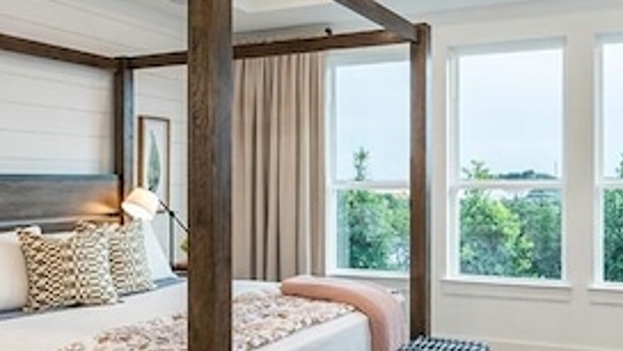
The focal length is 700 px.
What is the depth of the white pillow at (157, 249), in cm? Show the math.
Edge pixels: (149, 223), (163, 279)
Actual size ≈ 35.9 cm
Size in pixels = √((163 - 149)² + (279 - 223)²) = 58 px
Depth = focal length × actual size / size in pixels = 700 × 35.9 / 58 = 433.3 cm
